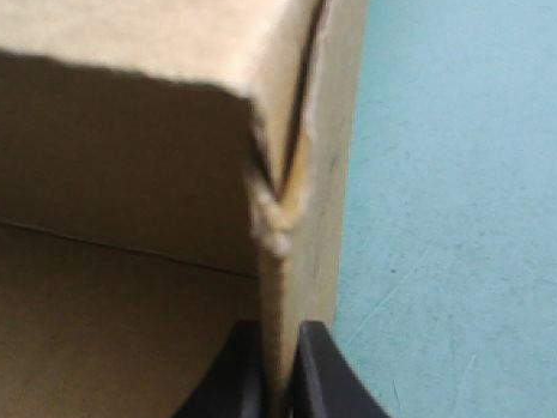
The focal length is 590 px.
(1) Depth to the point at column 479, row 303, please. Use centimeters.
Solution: 26.1 centimeters
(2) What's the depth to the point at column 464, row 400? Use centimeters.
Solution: 23.7 centimeters
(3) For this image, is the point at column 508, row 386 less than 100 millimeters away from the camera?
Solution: nope
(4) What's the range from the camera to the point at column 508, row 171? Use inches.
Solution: 11.9 inches
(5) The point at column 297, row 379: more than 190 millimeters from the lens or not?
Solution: nope
